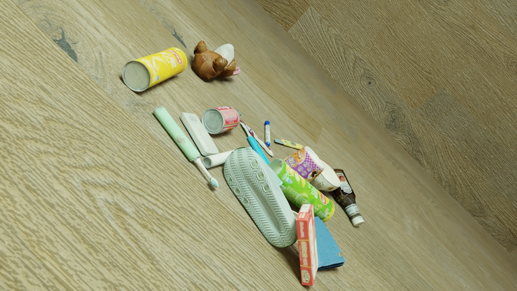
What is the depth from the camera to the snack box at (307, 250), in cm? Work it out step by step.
Edge pixels: (303, 203), (310, 286)
Physical size across the line of sight ≈ 17.3 cm
Apparent size = sqrt((310 - 303)^2 + (286 - 203)^2) = 83 px
Focal length ≈ 370 px
Distance from the camera = focal length * physical size / apparent size = 370 * 17.3 / 83 = 77.1 cm
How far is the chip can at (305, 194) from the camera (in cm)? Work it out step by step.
Edge pixels: (268, 165), (331, 217)
Physical size across the line of sight ≈ 21.0 cm
Apparent size = sqrt((331 - 268)^2 + (217 - 165)^2) = 82 px
Distance from the camera = focal length * physical size / apparent size = 370 * 21.0 / 82 = 94.8 cm
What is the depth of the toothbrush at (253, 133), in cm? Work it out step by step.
Edge pixels: (236, 109), (273, 154)
Physical size across the line of sight ≈ 17.5 cm
Apparent size = sqrt((273 - 236)^2 + (154 - 109)^2) = 58 px
Distance from the camera = focal length * physical size / apparent size = 370 * 17.5 / 58 = 111.6 cm
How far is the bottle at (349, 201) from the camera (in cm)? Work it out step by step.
Edge pixels: (334, 169), (361, 224)
Physical size across the line of sight ≈ 20.0 cm
Apparent size = sqrt((361 - 334)^2 + (224 - 169)^2) = 61 px
Distance from the camera = focal length * physical size / apparent size = 370 * 20.0 / 61 = 121.3 cm
